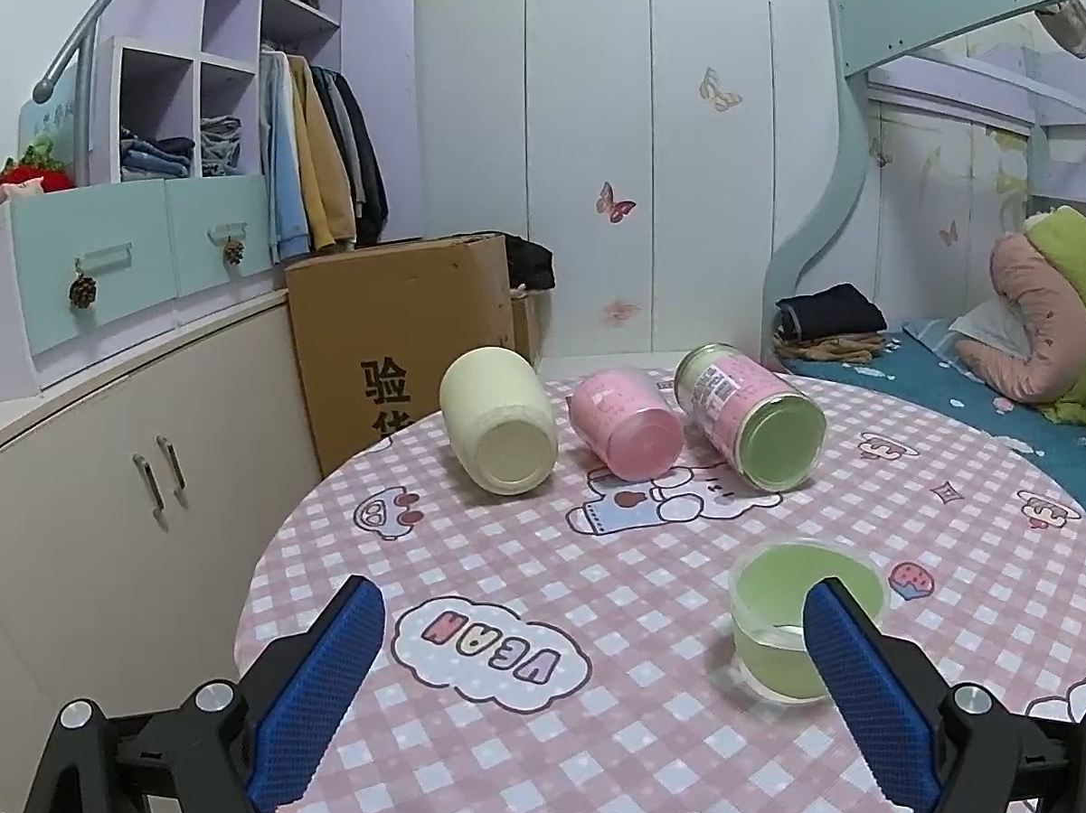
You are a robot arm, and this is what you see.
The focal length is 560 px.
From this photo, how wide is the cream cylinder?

about 69 millimeters

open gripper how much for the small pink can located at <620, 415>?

about 57 millimeters

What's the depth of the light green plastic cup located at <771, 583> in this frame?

about 227 millimeters

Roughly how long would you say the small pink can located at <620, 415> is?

about 86 millimeters

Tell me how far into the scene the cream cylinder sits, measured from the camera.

about 348 millimeters

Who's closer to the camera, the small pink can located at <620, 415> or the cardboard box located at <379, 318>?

the small pink can

